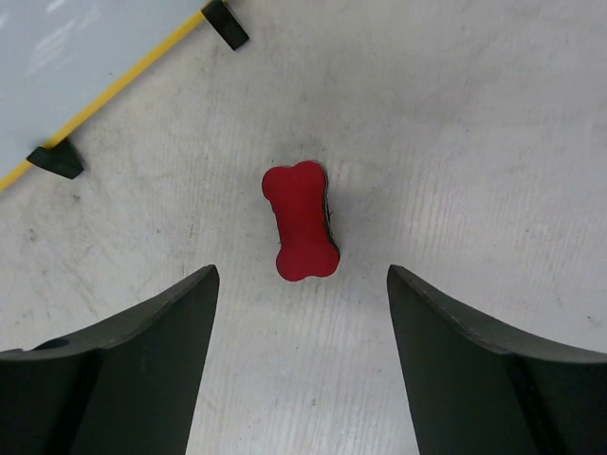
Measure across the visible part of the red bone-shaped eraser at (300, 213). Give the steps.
Physical size: about 6.8 cm
Edge pixels: (291, 166), (312, 276)
Apparent size = sqrt((312 - 291)^2 + (276 - 166)^2) = 112 px
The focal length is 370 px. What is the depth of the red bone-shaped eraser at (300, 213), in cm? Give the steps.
Distance from the camera = focal length * physical size / apparent size = 370 * 6.8 / 112 = 22.5 cm
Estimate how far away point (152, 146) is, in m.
0.25
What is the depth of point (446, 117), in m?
0.22
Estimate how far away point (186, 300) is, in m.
0.11
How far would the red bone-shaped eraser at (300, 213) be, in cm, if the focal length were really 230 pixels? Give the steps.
Distance from the camera = focal length * physical size / apparent size = 230 * 6.8 / 112 = 14.0 cm
